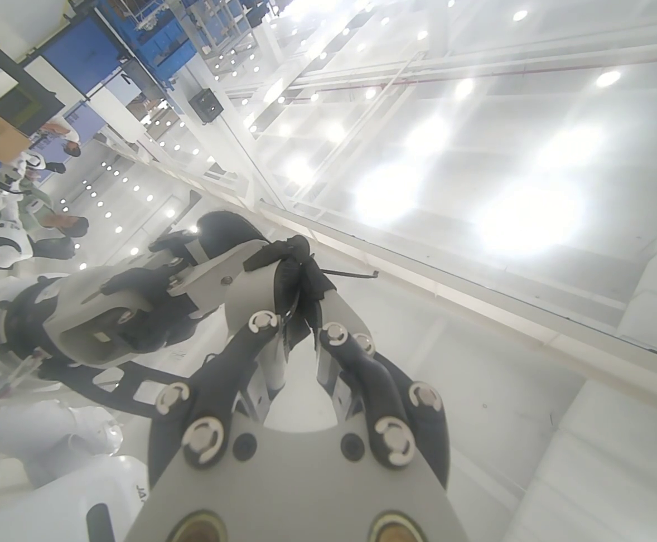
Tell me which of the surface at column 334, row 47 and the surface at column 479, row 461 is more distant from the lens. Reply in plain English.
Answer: My answer is the surface at column 334, row 47.
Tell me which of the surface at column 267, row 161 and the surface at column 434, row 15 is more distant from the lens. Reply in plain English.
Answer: My answer is the surface at column 267, row 161.
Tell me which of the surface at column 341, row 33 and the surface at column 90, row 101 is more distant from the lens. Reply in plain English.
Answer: My answer is the surface at column 341, row 33.
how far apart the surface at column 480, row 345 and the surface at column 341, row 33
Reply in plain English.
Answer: 7.42 meters
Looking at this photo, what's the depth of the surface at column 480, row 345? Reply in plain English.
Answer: It's about 4.20 meters away.
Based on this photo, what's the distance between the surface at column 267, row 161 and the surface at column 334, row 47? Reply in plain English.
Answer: Roughly 3.18 meters.
